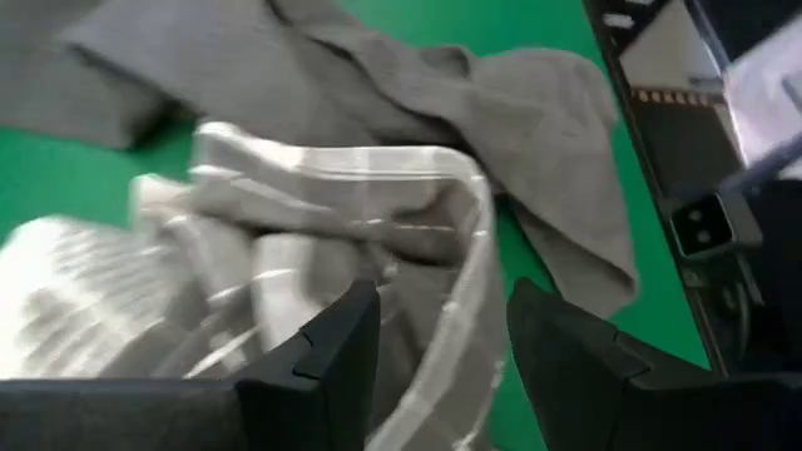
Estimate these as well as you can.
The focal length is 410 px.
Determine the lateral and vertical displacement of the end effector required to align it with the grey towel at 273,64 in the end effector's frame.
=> 8.1 cm left / 6.4 cm up.
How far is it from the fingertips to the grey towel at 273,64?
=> 17.3 cm.
